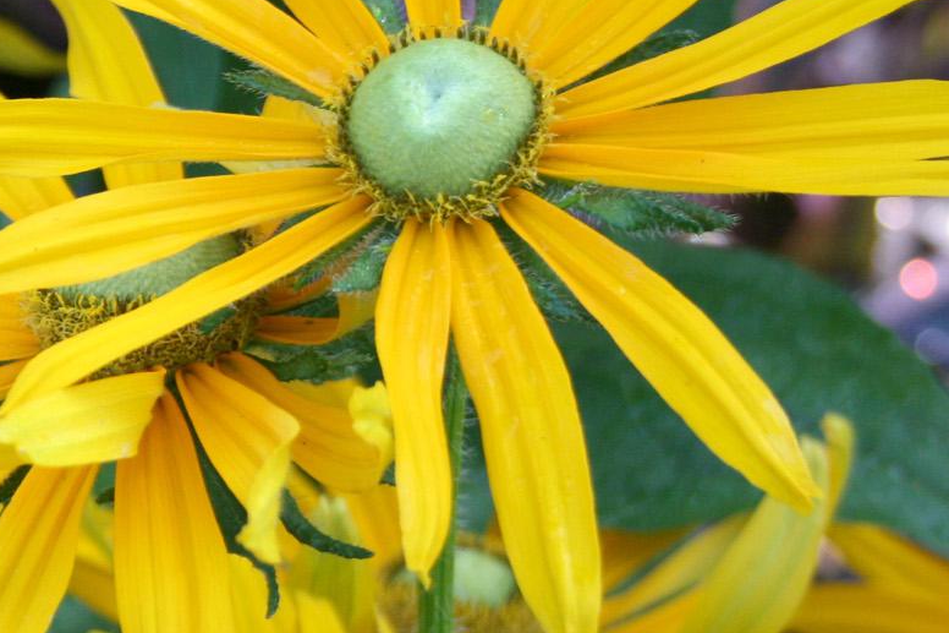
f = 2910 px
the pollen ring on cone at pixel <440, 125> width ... 2.3 cm.
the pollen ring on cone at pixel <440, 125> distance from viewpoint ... 29.9 cm.
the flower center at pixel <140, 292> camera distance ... 30.8 cm.
